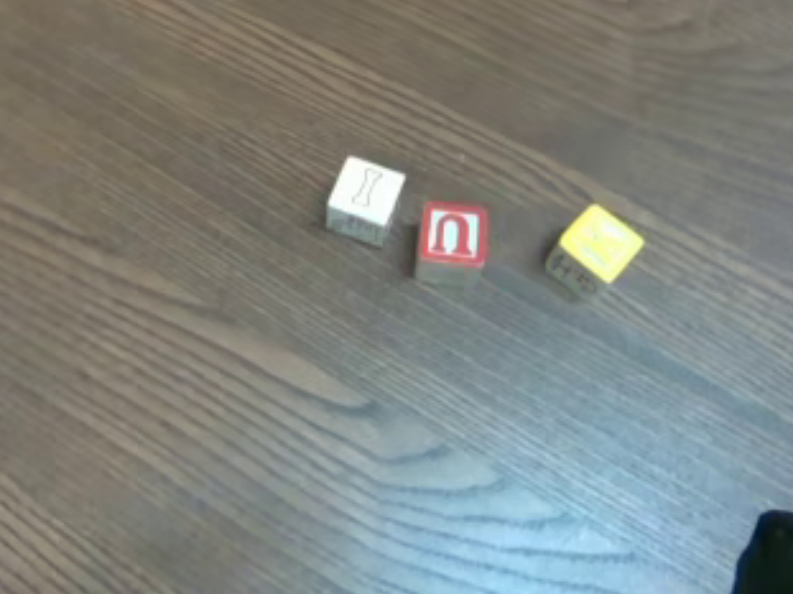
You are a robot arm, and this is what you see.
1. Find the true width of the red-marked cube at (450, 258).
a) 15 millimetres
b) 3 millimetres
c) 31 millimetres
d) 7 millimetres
c) 31 millimetres
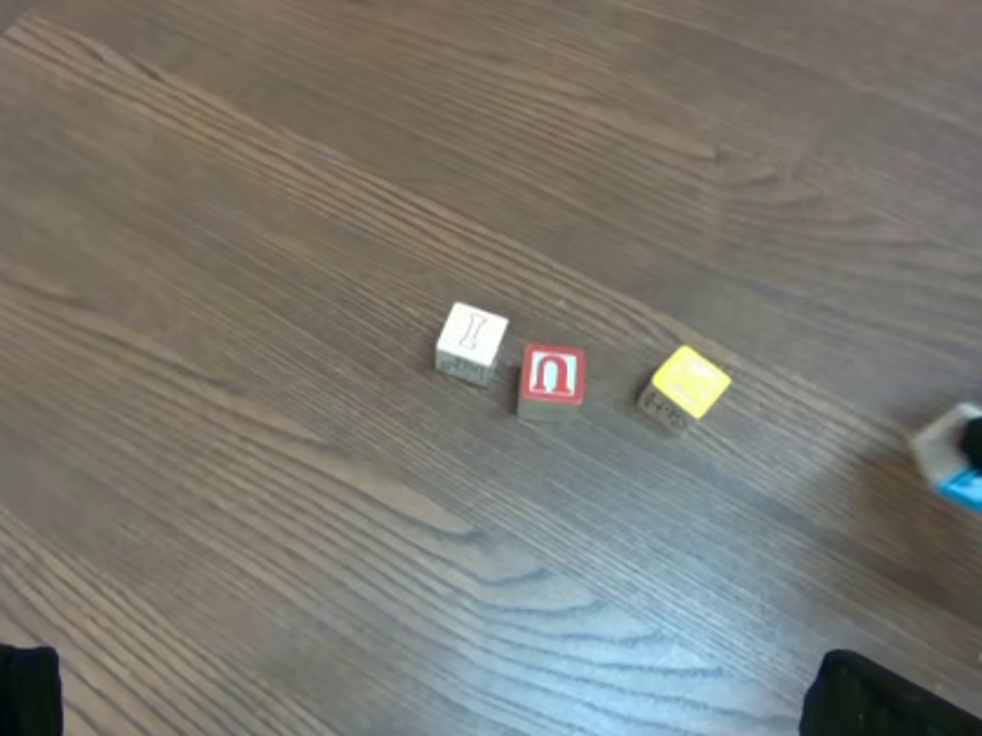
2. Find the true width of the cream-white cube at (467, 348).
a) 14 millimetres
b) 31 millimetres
b) 31 millimetres
